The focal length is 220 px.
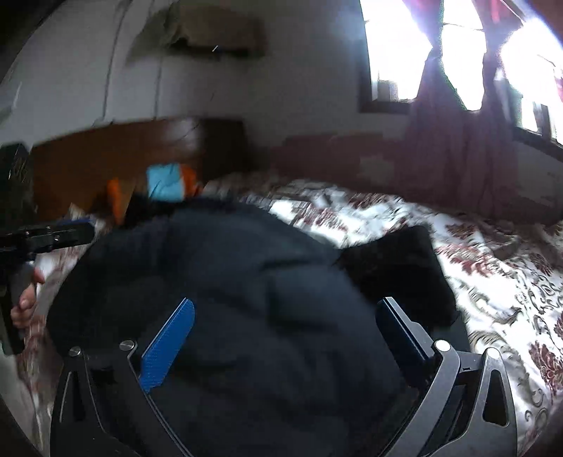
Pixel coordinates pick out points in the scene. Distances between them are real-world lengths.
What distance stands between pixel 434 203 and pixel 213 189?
46.98 inches

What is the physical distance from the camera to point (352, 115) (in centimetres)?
102.6

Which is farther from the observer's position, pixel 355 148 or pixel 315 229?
pixel 355 148

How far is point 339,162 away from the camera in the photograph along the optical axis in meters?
1.174

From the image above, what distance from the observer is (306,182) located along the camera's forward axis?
106.6cm

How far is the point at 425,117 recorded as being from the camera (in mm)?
747

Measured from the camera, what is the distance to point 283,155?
4.573ft

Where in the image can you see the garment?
[246, 264]

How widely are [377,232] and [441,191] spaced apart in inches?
22.28

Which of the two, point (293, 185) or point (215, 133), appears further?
point (215, 133)

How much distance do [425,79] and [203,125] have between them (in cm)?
131.7

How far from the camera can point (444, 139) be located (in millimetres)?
711

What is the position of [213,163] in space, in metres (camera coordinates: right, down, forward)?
(-0.448, -0.471, 1.293)

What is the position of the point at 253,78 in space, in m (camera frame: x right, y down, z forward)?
(-0.225, -1.189, 1.299)

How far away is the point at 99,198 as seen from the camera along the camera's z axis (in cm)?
77.0

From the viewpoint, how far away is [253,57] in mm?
1228

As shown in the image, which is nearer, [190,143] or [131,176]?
[131,176]

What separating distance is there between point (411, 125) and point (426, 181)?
29.2cm

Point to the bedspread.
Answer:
(493,264)
